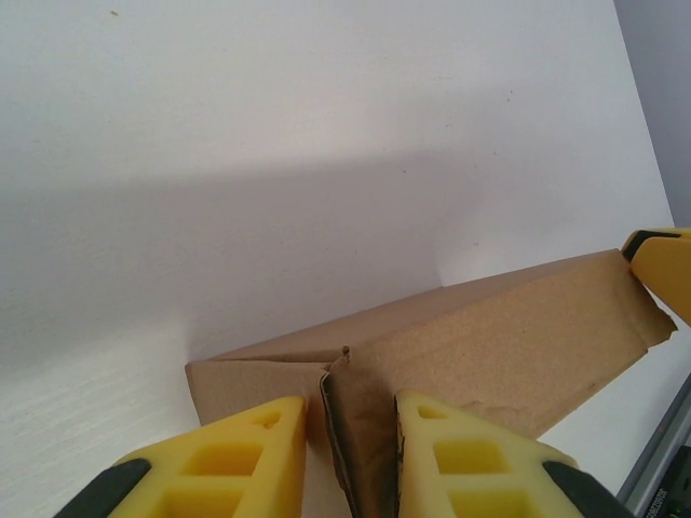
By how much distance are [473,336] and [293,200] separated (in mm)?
110

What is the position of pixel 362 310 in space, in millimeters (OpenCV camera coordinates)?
(10, 26, 213)

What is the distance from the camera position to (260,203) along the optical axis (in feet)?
0.612

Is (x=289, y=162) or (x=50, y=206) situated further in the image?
(x=289, y=162)

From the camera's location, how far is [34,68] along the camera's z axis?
0.143m

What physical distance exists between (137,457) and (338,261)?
148mm

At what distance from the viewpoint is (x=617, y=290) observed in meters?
0.172

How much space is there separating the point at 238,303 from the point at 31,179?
83mm

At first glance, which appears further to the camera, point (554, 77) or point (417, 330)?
point (554, 77)

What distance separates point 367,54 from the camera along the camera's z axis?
0.235m

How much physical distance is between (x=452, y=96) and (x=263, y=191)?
0.157 meters

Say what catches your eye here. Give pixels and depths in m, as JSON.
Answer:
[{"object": "box", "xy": [507, 335], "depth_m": 0.126}]

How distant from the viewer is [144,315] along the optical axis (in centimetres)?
15.4

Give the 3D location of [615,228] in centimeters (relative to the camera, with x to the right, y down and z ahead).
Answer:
(25.8, -2.9, 39.5)

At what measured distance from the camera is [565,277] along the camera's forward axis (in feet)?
0.502

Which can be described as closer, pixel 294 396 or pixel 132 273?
pixel 294 396

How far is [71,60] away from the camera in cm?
15.0

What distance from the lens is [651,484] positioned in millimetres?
365
